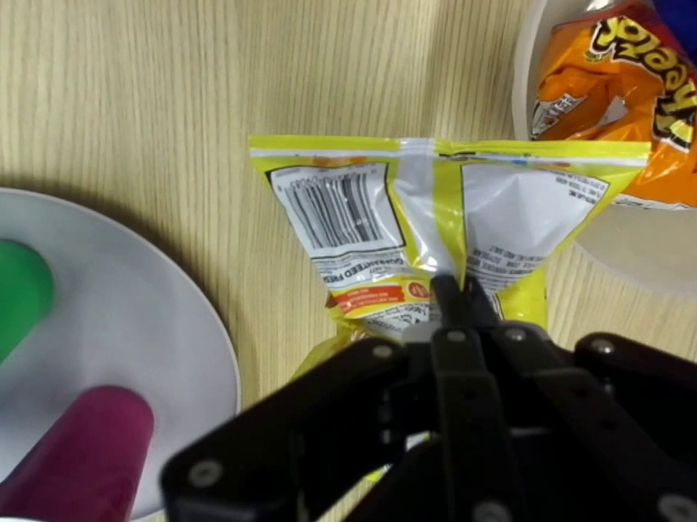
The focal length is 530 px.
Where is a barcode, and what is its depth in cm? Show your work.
Pixel: (330, 201)
Edge pixels: (296, 216), (370, 205)
Size in the image = √((370 - 296)² + (216 - 205)²) = 75 px
Real size ≈ 2.3 cm
Depth = focal length × real size / size in the image = 530 × 2.3 / 75 = 16.3 cm
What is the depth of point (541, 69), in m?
0.229
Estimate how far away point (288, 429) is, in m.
0.096
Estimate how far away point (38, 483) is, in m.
0.277
